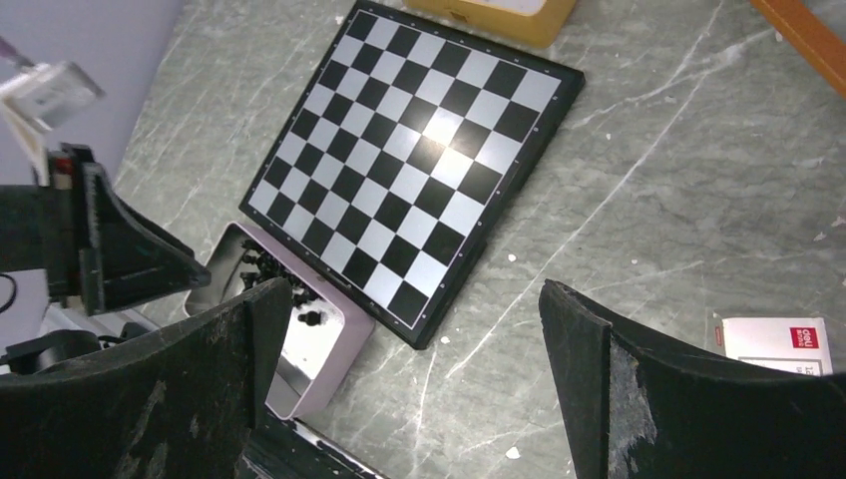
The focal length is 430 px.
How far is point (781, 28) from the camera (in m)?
0.311
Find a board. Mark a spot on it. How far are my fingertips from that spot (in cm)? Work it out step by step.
Where the fingertips would meet: pixel (414, 292), depth: about 14.9 cm
Board: pixel (424, 122), depth: about 42.3 cm
Ahead = object depth - fingertip depth = 42.3 - 14.9 = 27.4 cm
Right of the fingertips: about -0.1 cm
Down from the fingertips: about -13.1 cm
Straight-line distance = sqrt(ahead^2 + right^2 + down^2) = sqrt(27.4^2 + (-0.1)^2 + (-13.1)^2) = 30.4 cm
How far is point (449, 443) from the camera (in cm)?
37.0
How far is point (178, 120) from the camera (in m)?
0.614
